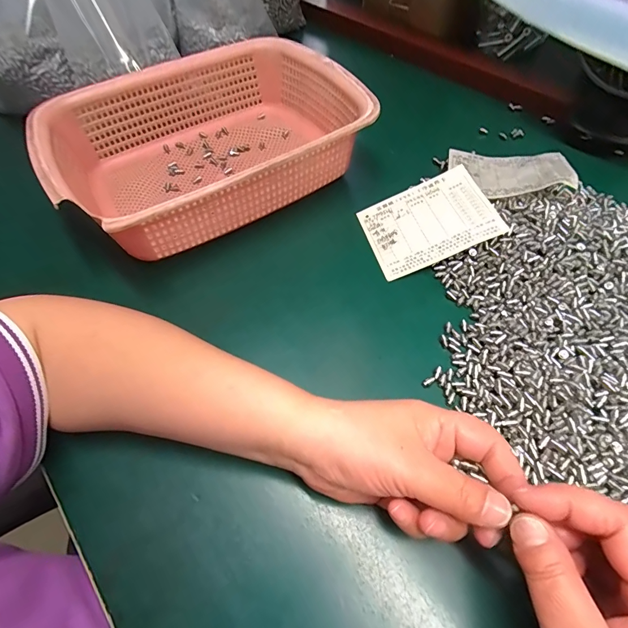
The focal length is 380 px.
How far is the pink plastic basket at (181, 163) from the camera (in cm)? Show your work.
Endpoints: (48, 199), (369, 90)
Actual size ≈ 35.2 cm
Apparent size = √((369 - 48)² + (199 - 90)²) = 339 px
Depth = focal length × actual size / apparent size = 380 × 35.2 / 339 = 39.5 cm
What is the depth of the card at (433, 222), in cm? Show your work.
Endpoints: (372, 250), (486, 198)
Actual size ≈ 11.6 cm
Apparent size = √((486 - 372)² + (250 - 198)²) = 125 px
Depth = focal length × actual size / apparent size = 380 × 11.6 / 125 = 35.3 cm
